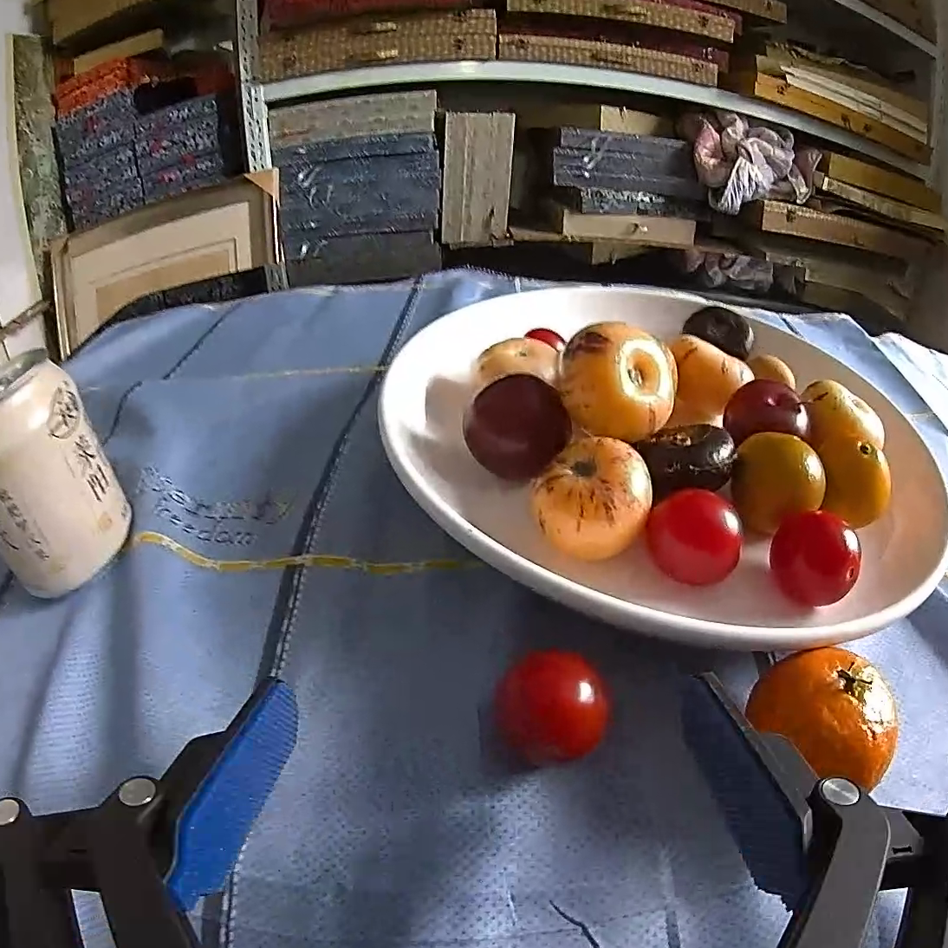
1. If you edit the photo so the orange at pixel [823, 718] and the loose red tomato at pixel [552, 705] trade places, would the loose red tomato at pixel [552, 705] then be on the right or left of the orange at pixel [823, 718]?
right
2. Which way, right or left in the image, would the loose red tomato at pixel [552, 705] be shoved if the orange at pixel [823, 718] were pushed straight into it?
left
